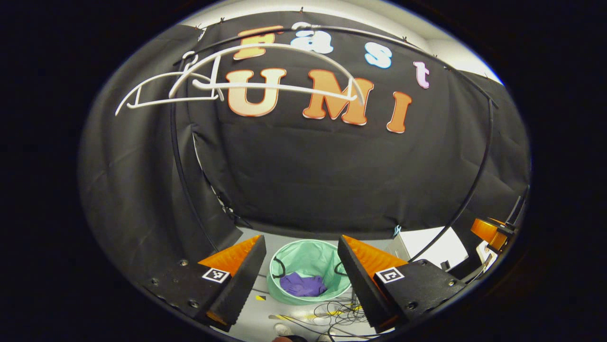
Input: Give me the range from the camera to the green laundry hamper @ <308, 258>. A rough figure will do.
Output: Close to 738 mm.
Input: How much distance lies between the surface at <319, 102> and the purple garment @ <301, 284>, point to point? A rough figure will do.
Output: About 1175 mm apart.
Input: Let me check the distance from the surface at <227, 270> to the surface at <357, 261>. A rough figure will do.
Output: Close to 96 mm.
